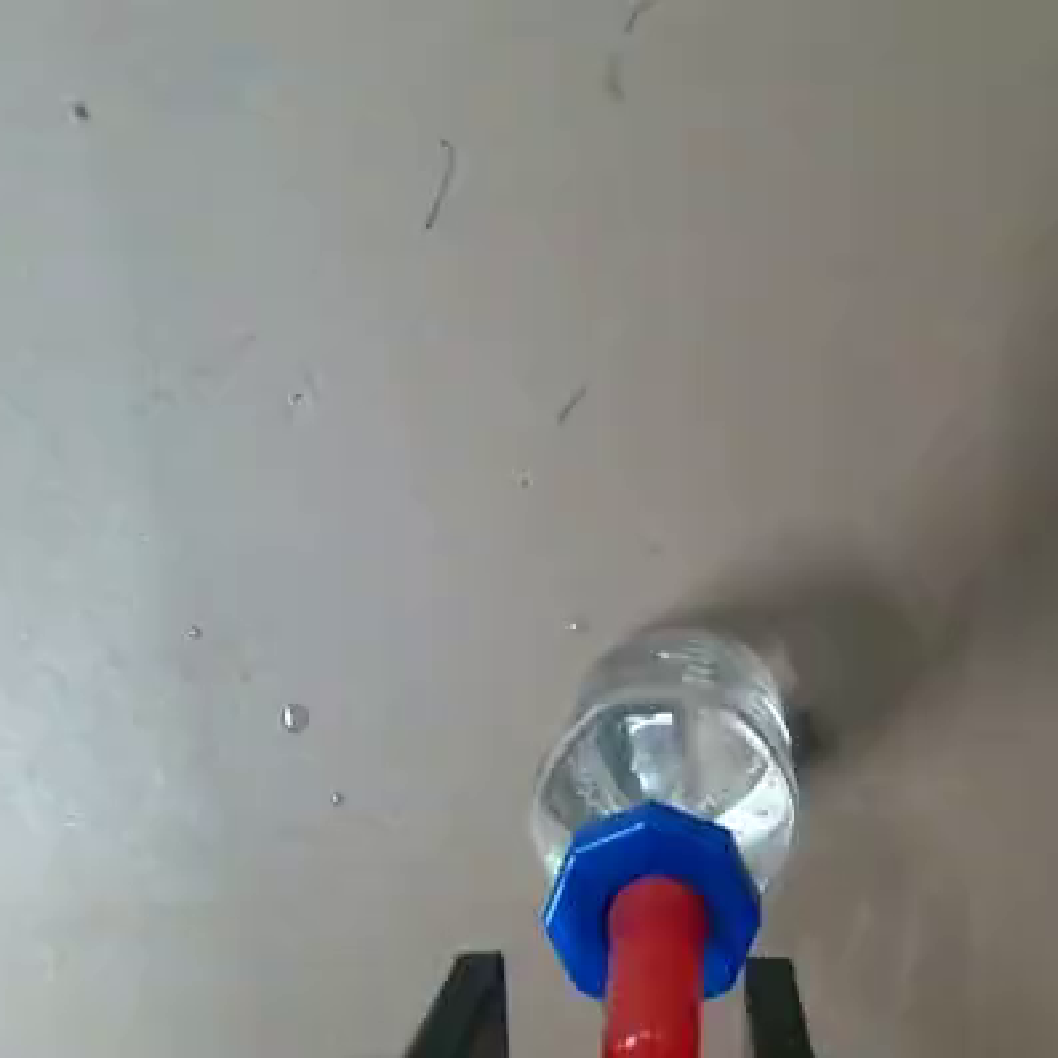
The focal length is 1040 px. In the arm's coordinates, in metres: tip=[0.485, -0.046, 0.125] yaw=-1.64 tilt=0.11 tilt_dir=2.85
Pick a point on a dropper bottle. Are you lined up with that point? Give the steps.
Dropper bottle: pixel (659, 814)
Where the gripper would land: (629, 1005)
Offset right in the image ~ 0.004 m
Offset up in the image ~ 0.021 m
Image right, in the arm's axes = (cos(yaw), sin(yaw)) = (cos(-1.64), sin(-1.64)) = (-0.069, -0.998)
Image up, in the arm's axes = (-sin(yaw), cos(yaw)) = (0.998, -0.069)
Move = offset right * image right + offset up * image up = 0.004 * (-0.069, -0.998) + 0.021 * (0.998, -0.069) = (0.021, -0.005) m
New position = tip + move = (0.485, -0.046) + (0.021, -0.005) = (0.506, -0.051) m
Length of the move = sqrt(0.021**2 + (-0.005)**2) = 0.022 m
Lined up (within 0.02 m)? 0.022 >= 0.02, so no
